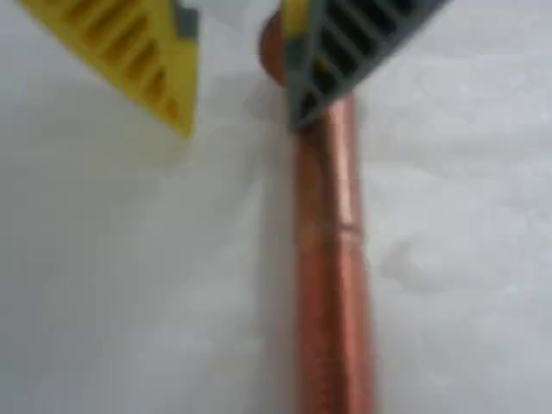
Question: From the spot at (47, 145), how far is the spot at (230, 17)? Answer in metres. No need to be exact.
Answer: 0.07 metres

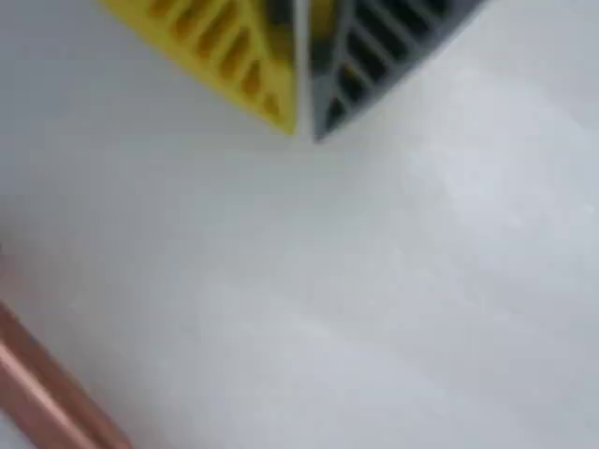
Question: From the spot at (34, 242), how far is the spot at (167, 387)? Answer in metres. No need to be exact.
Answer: 0.07 metres

